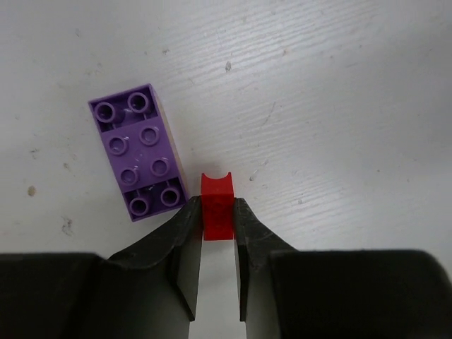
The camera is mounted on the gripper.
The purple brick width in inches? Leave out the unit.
1.3
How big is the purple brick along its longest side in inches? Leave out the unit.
2.4
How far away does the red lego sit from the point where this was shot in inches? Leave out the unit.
5.5
